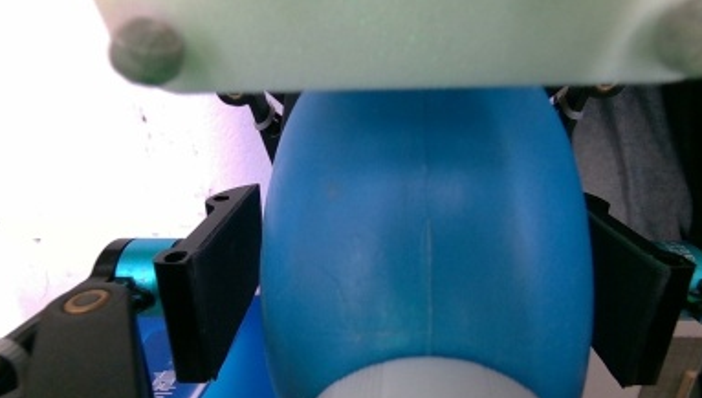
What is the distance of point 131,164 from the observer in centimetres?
30.6

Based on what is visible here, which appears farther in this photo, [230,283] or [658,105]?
[658,105]

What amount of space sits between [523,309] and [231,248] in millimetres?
62

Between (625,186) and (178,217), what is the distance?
39.4 centimetres

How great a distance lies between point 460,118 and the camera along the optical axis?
0.192 feet

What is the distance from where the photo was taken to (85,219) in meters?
0.325

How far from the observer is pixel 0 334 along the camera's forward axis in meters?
0.372

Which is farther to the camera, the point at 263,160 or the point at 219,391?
the point at 263,160

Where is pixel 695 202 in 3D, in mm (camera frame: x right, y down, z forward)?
(303, 3, 336)

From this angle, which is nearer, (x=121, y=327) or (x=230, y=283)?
(x=121, y=327)

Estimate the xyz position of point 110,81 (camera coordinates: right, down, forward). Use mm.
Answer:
(-170, -83, 286)

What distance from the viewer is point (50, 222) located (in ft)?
1.076

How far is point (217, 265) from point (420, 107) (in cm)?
5.2

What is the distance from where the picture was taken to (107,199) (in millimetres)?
317

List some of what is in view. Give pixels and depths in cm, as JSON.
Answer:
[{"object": "blue bottle", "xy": [426, 257], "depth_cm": 5.4}]

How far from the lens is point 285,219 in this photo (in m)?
0.061

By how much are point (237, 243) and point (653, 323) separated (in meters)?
0.085

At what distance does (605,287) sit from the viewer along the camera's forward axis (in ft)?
0.260
